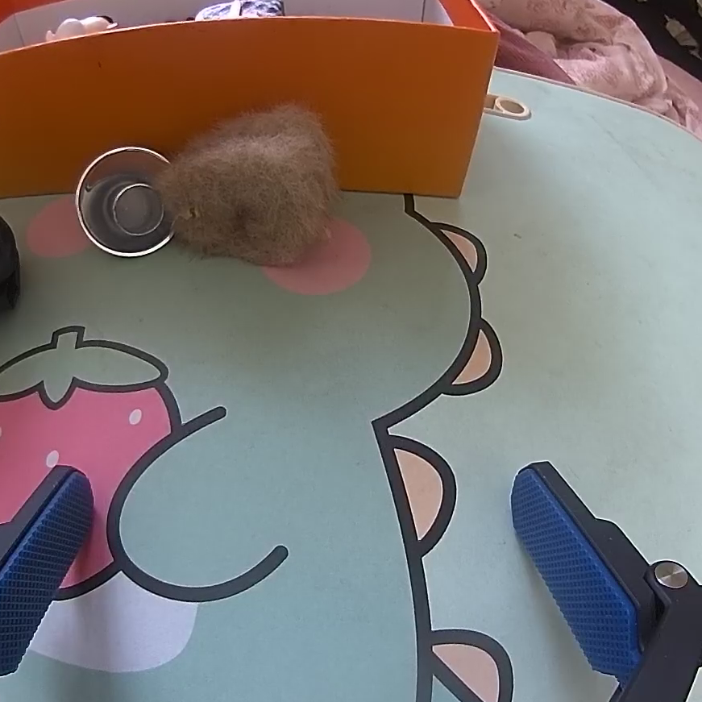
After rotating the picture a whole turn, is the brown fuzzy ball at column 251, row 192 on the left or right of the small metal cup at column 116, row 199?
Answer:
Right
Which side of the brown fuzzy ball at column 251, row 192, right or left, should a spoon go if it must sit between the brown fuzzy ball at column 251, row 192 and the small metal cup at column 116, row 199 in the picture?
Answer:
Left
